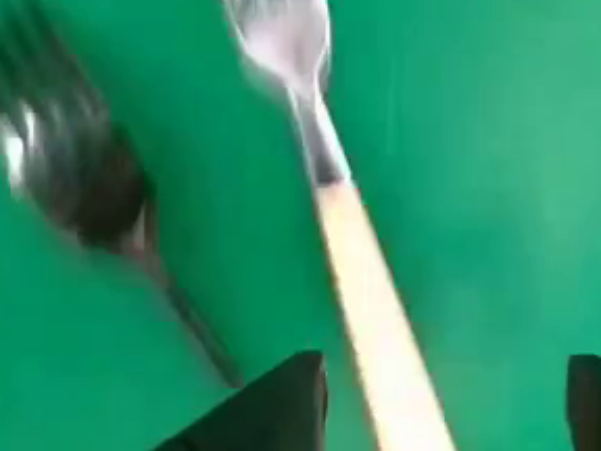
lens-to-yellow-orange handle @ 389,399 distance: 17.3 centimetres
the point at 109,117 depth estimate: 17.7 centimetres
the point at 581,307 → the yellow-orange handle @ 389,399 length: 5.9 centimetres
the point at 128,28 camera depth: 17.7 centimetres
3D dist the point at 453,262 to the point at 128,28: 10.2 centimetres
the point at 579,95 depth estimate: 17.5 centimetres
the point at 453,262 distance from viewpoint: 17.9 centimetres
the point at 405,49 distance from the point at 579,95: 4.8 centimetres
